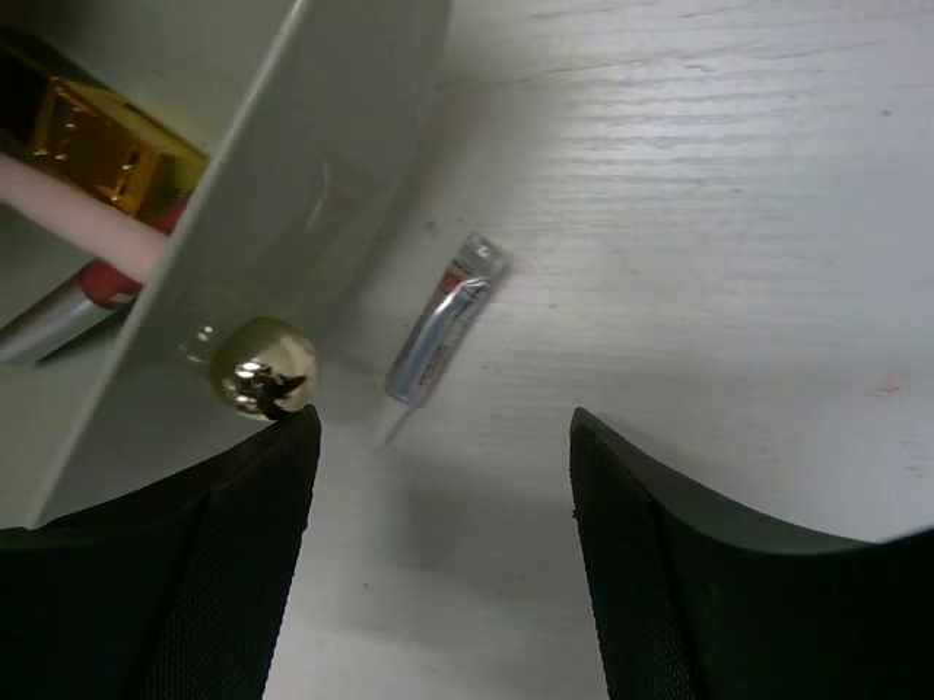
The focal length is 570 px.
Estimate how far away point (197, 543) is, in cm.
8.2
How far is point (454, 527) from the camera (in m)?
0.179
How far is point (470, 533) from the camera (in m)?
0.178
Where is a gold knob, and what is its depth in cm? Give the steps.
Location: (264, 368)
Edge pixels: (231, 336), (302, 406)
Apparent span = √((302 - 231)² + (406 - 336)²) = 100 px
True span ≈ 2.0 cm
Distance from the camera = focal length × true span / apparent span = 570 × 2.0 / 100 = 11.4 cm
